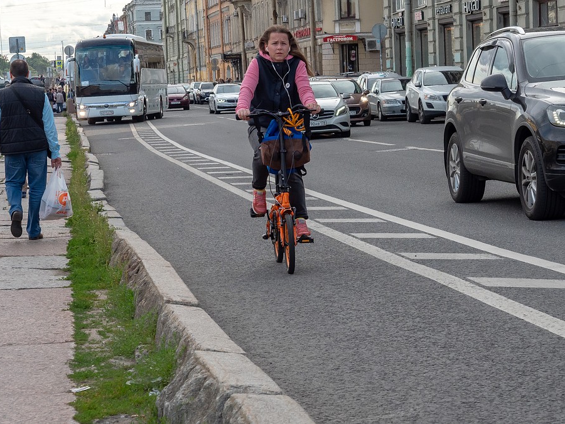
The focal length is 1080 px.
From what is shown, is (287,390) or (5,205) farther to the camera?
(5,205)

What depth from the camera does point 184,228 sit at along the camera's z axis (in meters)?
10.8

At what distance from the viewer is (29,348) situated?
5.68 metres

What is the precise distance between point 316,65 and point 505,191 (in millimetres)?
55459

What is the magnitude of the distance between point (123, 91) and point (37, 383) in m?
40.6

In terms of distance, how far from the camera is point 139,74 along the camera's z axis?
4517 centimetres

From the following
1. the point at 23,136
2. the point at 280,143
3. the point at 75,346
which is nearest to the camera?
the point at 75,346

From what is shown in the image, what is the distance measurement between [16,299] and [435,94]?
27.5m

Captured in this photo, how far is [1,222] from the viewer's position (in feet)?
40.1

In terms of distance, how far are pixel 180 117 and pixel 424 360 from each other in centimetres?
4814

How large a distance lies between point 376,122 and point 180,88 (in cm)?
3231

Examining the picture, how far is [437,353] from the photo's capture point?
5170 mm

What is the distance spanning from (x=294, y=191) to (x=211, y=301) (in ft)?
4.39

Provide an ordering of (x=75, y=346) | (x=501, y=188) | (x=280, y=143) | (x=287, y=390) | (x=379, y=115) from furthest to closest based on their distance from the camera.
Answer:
1. (x=379, y=115)
2. (x=501, y=188)
3. (x=280, y=143)
4. (x=75, y=346)
5. (x=287, y=390)

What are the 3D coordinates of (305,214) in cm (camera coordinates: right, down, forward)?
(17, 2, 789)

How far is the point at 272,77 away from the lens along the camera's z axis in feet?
25.8

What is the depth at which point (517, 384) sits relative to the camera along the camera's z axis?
457 centimetres

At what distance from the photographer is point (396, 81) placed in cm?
3907

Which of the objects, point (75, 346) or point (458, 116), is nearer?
point (75, 346)

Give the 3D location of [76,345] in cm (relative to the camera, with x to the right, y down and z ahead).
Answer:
(-110, 71, 577)

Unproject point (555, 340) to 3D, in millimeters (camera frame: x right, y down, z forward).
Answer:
(1334, 627, 5293)

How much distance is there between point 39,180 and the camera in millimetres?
10618

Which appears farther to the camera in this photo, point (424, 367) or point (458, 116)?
point (458, 116)
